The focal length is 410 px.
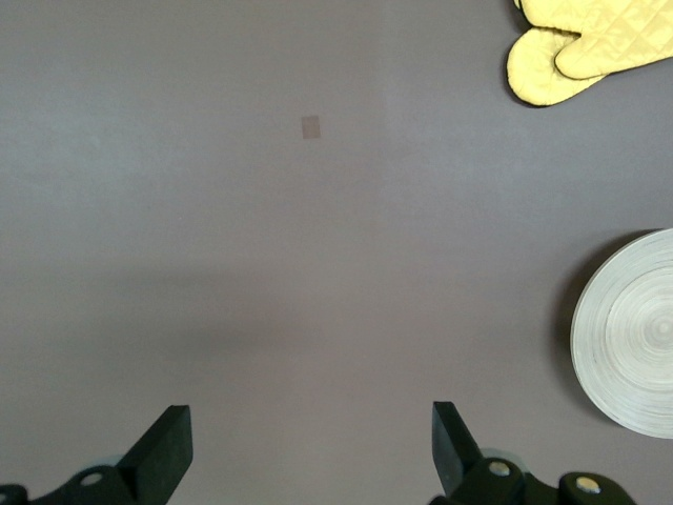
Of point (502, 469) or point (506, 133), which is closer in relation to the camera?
point (502, 469)

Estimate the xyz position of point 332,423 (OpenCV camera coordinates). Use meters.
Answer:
(-0.010, 0.248, 0.605)

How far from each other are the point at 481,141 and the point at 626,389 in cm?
40.5

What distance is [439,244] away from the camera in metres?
0.570

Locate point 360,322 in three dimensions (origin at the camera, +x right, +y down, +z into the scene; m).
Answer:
(0.029, 0.093, 0.584)

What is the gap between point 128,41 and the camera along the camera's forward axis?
0.538m

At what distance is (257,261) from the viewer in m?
0.575

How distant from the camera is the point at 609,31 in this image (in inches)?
20.52

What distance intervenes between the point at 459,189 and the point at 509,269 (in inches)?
5.30

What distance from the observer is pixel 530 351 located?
59.0cm

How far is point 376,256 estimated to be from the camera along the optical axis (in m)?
0.572

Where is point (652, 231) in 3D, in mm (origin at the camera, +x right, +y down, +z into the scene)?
(438, -35, 566)

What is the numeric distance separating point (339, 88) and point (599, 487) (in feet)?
1.753

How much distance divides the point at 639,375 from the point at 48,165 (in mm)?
881

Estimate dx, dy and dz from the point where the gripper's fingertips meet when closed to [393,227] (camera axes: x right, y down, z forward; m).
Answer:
(0.085, -0.103, 0.403)

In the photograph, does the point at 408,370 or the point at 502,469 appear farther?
the point at 408,370

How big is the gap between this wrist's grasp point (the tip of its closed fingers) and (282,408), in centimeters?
47.3

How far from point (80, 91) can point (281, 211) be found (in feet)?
1.037

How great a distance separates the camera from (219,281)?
1.899 feet

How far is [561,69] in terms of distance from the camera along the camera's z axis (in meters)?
0.524

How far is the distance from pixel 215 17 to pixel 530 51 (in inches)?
16.45

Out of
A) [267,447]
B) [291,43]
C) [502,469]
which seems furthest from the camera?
[267,447]

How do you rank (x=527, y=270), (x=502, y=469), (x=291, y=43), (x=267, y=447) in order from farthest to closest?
(x=267, y=447), (x=527, y=270), (x=291, y=43), (x=502, y=469)

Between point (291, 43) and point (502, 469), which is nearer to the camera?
point (502, 469)

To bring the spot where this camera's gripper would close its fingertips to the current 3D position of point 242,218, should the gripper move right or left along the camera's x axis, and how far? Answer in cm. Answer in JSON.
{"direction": "left", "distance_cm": 12.5}

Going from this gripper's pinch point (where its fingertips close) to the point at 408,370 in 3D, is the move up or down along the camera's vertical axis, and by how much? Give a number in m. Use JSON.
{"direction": "down", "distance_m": 0.103}

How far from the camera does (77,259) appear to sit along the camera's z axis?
0.577m
